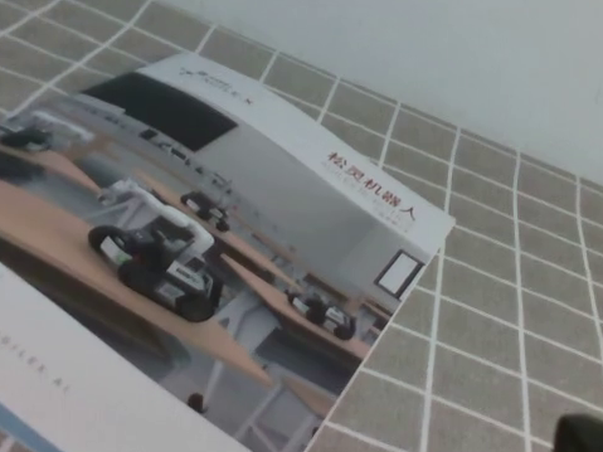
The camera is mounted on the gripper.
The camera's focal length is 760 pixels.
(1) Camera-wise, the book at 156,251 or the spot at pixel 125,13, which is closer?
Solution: The book at 156,251
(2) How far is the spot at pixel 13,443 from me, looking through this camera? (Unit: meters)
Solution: ~0.252 meters
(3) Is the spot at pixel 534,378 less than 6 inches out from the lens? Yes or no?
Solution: No
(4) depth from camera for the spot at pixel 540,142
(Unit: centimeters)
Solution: ~57.1 centimeters
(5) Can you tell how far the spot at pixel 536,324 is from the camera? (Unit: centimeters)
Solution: ~40.6 centimeters
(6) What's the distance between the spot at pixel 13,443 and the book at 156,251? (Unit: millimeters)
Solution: ~108 millimeters
